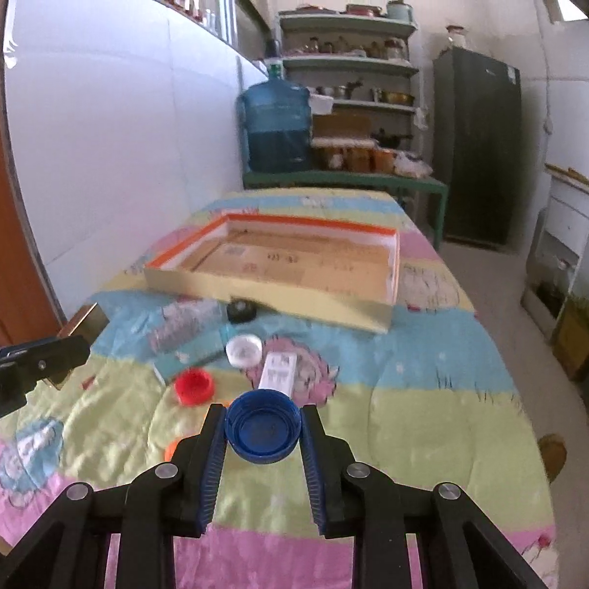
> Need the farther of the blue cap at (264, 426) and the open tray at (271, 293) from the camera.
the open tray
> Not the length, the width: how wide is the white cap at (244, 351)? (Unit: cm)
3.1 cm
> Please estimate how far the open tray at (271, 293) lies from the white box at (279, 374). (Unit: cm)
10.3 cm
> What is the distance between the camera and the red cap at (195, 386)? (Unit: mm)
235 mm
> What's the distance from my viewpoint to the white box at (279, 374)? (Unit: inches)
9.1 in
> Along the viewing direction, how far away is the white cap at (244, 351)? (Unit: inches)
10.4 in
